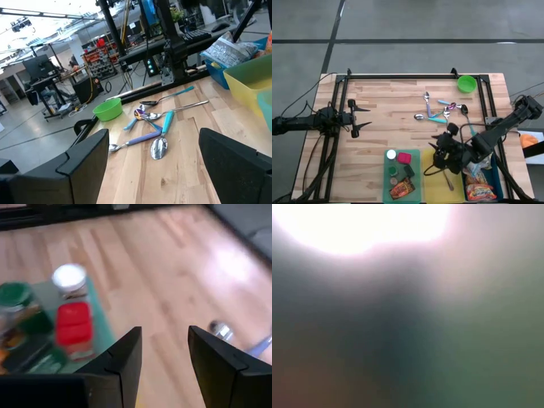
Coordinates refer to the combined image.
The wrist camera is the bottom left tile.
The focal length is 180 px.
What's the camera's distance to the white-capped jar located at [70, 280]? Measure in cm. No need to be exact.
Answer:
It's about 28 cm away.
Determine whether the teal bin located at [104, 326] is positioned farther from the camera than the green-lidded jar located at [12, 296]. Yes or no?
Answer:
yes
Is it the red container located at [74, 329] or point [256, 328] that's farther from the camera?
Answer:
It would be point [256, 328].
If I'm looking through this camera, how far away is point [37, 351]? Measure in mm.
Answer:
241 mm, roughly.
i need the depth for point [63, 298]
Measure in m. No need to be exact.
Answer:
0.29 m from the camera.
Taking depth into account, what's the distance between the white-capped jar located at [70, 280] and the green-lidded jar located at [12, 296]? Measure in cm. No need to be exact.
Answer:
Approximately 7 cm.
